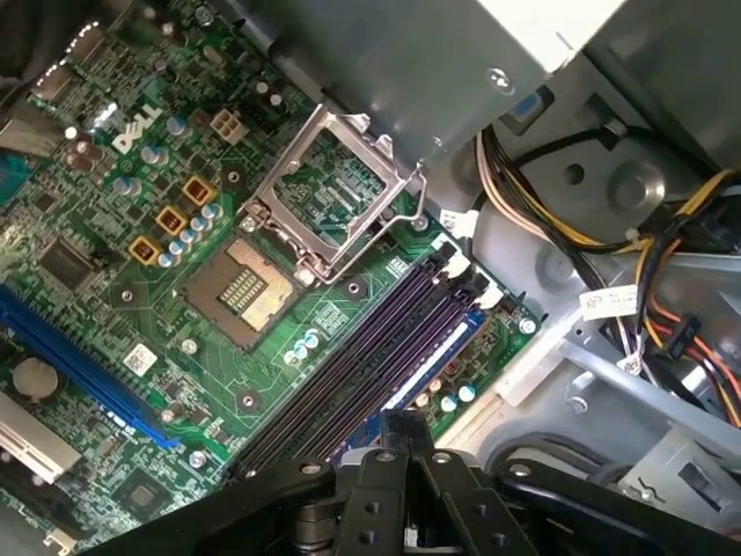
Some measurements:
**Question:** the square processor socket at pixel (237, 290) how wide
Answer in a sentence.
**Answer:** The square processor socket at pixel (237, 290) is roughly 4.1 centimetres across.

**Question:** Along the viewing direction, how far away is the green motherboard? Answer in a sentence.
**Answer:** The picture puts the green motherboard at a depth of 21.0 centimetres.

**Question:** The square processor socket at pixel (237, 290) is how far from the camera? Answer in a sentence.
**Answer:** The square processor socket at pixel (237, 290) appears at a camera distance of 21.4 centimetres.

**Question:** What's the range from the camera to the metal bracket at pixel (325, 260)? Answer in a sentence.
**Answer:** In this image, the depth of the metal bracket at pixel (325, 260) is roughly 21.0 centimetres.

